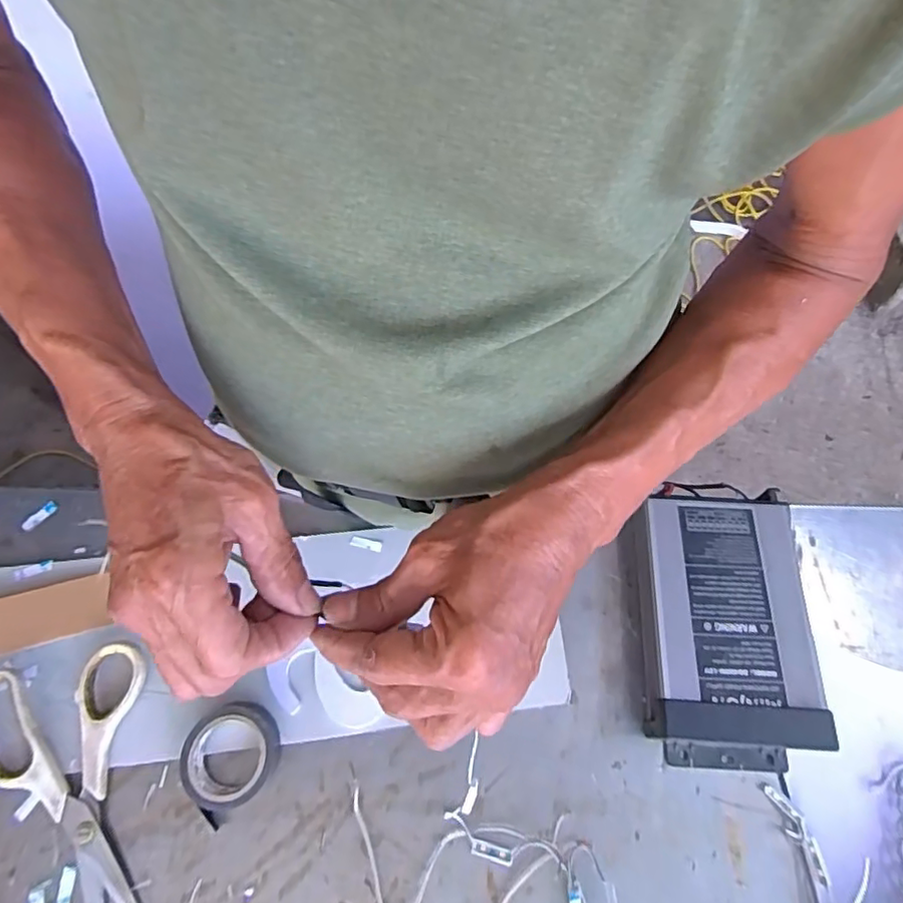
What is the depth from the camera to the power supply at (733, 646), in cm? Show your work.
Opposite edges: (727, 484), (746, 772)
Real span across the line of sight: about 21.1 cm
Span in pixels = sqrt((746 - 727)^2 + (772 - 484)^2) = 289 px
Focal length: about 580 px
Depth = focal length * real span / span in pixels = 580 * 21.1 / 289 = 42.3 cm
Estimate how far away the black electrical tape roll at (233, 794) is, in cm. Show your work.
Opposite edges: (186, 794), (272, 717)
Real span across the line of sight: about 7.5 cm
Span in pixels = sqrt((272 - 186)^2 + (794 - 717)^2) = 115 px
Depth = focal length * real span / span in pixels = 580 * 7.5 / 115 = 37.8 cm
